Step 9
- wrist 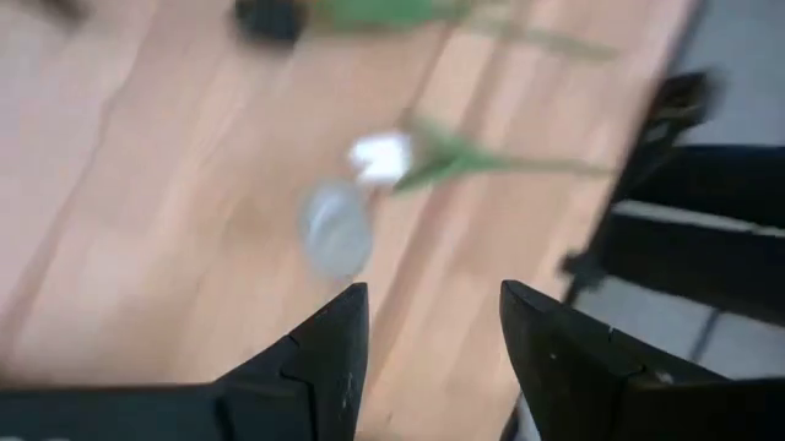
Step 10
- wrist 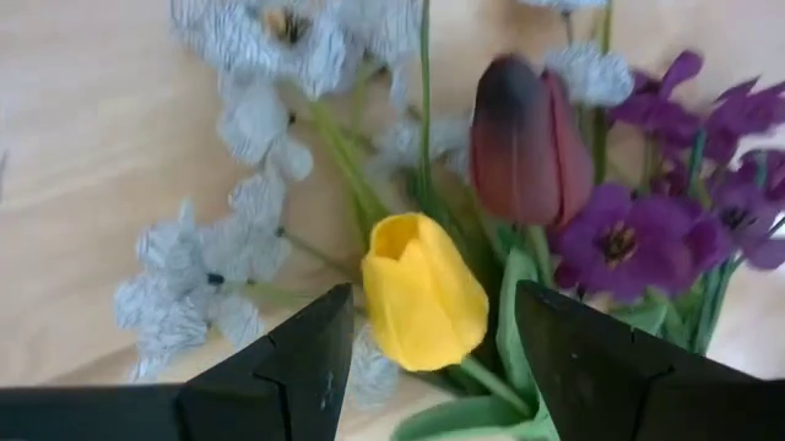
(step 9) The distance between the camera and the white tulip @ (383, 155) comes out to 12.7 inches.
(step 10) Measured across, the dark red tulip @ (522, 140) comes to 1.2 inches.
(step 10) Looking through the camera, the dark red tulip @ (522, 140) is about 4.0 inches away.
